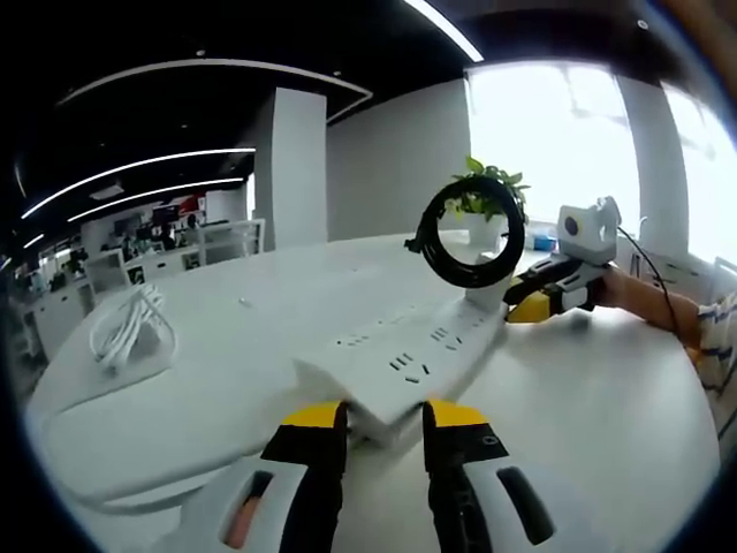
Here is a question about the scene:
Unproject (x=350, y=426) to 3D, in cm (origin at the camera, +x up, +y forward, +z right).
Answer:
(-7.3, 11.8, -1.6)

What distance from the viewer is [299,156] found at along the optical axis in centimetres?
240.8

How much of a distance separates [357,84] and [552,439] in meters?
3.321

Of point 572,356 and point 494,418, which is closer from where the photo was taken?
point 494,418

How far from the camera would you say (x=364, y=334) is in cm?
15.7

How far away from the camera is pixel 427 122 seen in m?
2.234

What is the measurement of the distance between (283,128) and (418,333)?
9.728ft

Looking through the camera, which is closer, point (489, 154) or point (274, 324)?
point (274, 324)

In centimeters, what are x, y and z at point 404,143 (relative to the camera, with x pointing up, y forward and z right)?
(173.5, 249.1, 28.4)

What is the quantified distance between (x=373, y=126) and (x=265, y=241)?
200.0 cm

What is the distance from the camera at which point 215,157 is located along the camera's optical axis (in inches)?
133.55

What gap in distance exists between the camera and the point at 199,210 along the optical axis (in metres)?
4.057

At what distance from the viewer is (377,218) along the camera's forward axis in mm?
3028

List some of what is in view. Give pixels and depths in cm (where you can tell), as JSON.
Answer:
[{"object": "desk", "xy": [599, 403]}, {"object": "loose cord", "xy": [129, 327]}, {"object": "charger", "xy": [489, 288], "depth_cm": 20.9}, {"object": "strip", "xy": [405, 360], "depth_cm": 14.1}, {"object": "plant", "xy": [475, 166], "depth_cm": 89.3}]

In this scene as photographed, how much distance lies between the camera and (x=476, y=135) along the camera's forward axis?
6.621 ft

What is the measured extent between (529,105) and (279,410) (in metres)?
2.781

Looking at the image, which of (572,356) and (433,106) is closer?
(572,356)

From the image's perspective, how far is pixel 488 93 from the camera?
68.71 inches
